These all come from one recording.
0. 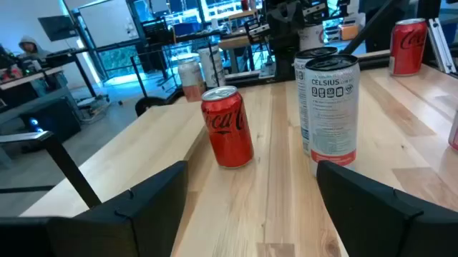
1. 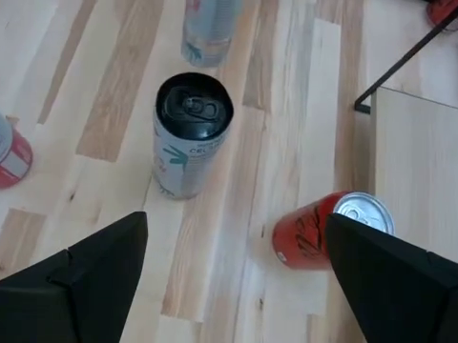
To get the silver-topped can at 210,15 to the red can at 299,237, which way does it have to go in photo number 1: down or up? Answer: Down
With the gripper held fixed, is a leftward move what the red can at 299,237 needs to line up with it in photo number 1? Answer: Yes
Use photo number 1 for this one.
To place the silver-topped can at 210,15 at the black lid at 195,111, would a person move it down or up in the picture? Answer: Down
